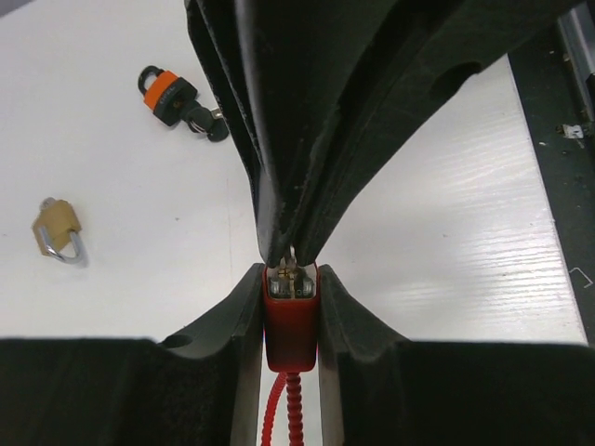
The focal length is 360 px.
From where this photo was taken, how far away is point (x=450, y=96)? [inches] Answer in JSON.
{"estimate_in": 2.6}
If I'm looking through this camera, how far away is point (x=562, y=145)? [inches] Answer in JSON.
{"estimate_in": 10.0}
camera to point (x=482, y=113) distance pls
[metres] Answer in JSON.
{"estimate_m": 0.261}
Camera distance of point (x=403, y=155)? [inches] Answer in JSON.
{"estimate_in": 10.8}
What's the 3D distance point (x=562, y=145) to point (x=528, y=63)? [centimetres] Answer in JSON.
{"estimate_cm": 7.0}
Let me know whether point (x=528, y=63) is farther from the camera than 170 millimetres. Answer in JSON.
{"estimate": true}
